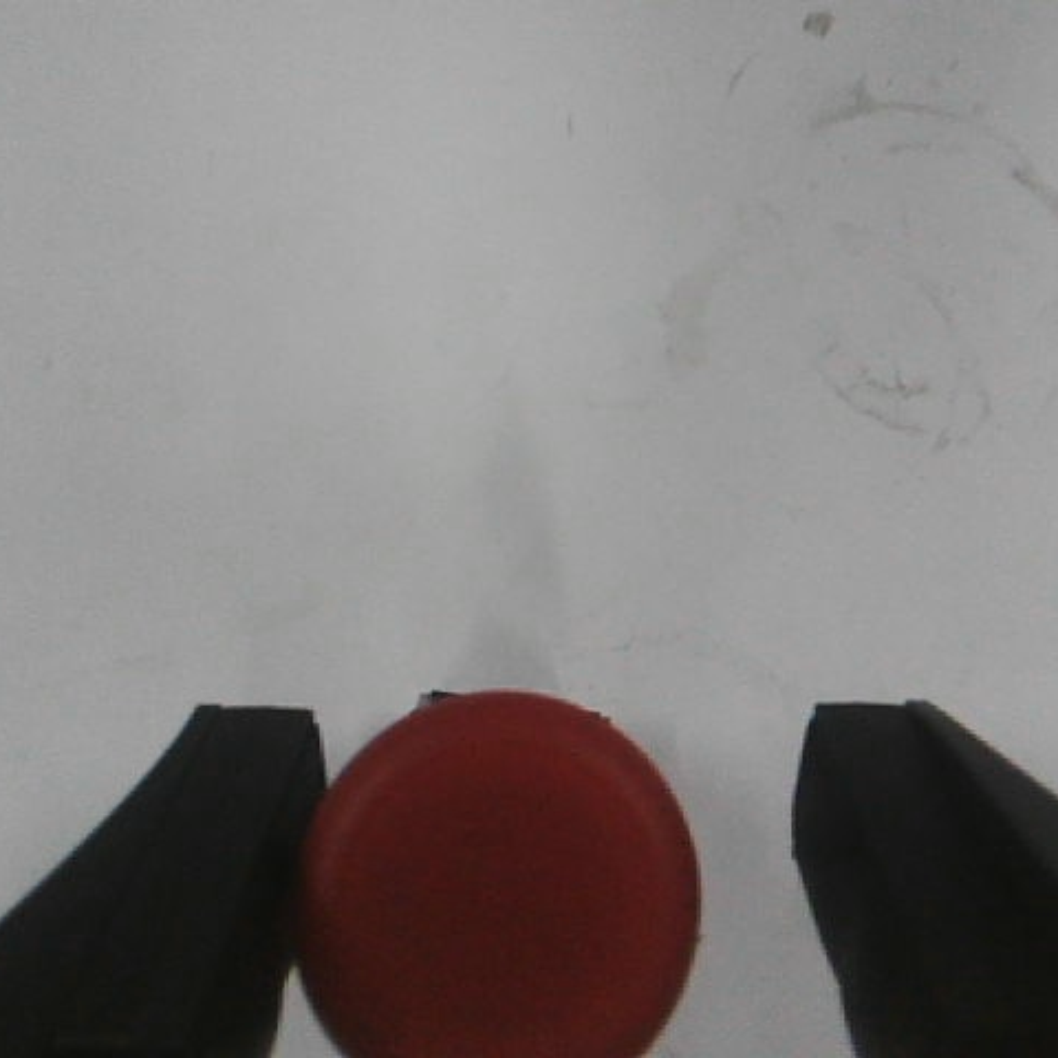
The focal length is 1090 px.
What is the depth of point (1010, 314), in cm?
20.0
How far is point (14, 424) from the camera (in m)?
0.18
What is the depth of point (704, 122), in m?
0.20
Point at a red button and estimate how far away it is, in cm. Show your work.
Location: (499, 880)
Endpoints: (303, 873), (699, 873)
Span in pixels = 699 - 303 = 396 px
True span ≈ 3.7 cm
Depth = focal length · true span / span in pixels = 1090 · 3.7 / 396 = 10.2 cm
